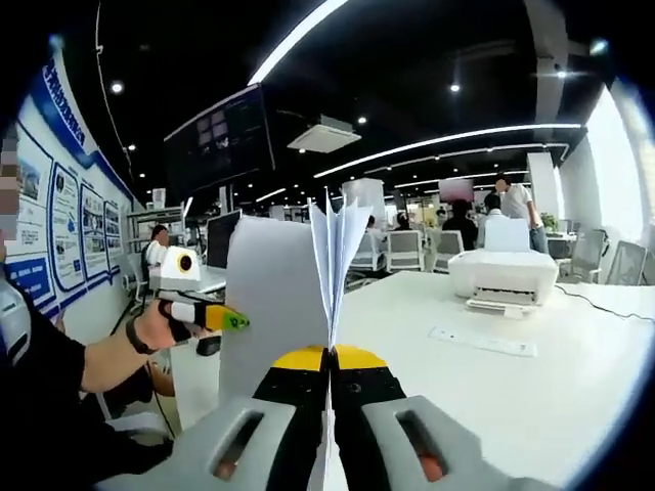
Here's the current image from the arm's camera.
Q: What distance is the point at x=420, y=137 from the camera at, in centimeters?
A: 378.1 cm
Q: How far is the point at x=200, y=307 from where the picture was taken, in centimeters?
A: 21.4 cm
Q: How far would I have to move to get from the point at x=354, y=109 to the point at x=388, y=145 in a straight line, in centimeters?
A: 167.0 cm
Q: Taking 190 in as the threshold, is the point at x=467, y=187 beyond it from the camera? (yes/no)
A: No
